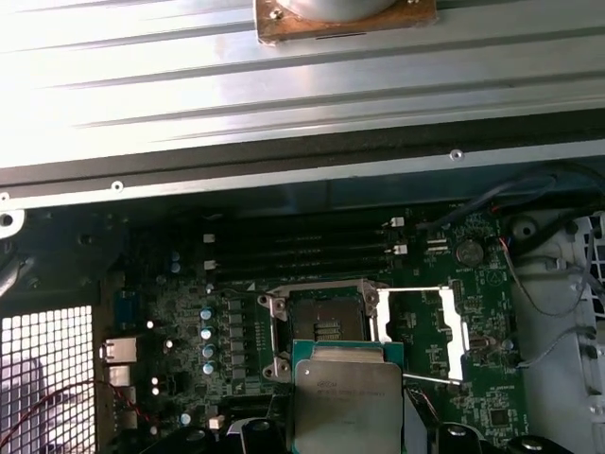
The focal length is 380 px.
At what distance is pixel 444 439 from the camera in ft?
0.339

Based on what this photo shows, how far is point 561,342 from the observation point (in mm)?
292

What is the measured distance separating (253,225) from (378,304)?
113 millimetres

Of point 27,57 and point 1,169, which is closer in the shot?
point 1,169

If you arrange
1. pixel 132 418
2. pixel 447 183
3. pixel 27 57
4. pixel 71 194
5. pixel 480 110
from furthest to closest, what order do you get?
pixel 27 57 > pixel 480 110 > pixel 132 418 > pixel 447 183 > pixel 71 194

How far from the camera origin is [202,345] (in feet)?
0.958

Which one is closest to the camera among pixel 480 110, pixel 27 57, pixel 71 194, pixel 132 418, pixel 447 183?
pixel 71 194

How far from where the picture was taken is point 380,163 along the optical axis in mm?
148

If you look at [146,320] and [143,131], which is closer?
[146,320]

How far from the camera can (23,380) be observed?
20.7 centimetres

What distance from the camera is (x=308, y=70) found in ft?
1.081

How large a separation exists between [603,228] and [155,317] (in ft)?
1.118

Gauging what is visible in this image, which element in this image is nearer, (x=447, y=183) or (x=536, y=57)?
(x=447, y=183)

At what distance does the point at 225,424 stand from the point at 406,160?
23.2 cm

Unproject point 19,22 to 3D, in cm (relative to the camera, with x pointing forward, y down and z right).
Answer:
(34.2, -19.1, -26.0)

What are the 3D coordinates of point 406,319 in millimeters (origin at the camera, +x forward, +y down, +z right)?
(286, 67, 79)

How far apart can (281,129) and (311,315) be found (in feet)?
0.519

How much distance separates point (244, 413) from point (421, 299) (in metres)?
0.159

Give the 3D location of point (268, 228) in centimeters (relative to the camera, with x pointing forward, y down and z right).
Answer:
(29.8, -0.2, -2.7)

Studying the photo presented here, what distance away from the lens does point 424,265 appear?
28.9 cm

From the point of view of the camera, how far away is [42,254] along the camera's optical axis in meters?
0.189

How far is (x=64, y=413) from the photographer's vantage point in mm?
242

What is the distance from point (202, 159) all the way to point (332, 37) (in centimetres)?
23.8
